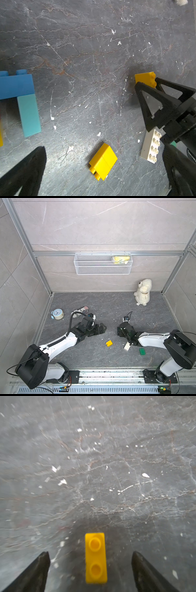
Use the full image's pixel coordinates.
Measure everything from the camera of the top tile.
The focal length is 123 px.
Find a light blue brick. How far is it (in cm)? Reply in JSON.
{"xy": [28, 114], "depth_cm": 12.1}
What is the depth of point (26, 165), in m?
0.07
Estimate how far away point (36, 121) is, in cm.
12.5
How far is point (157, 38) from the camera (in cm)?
34.4
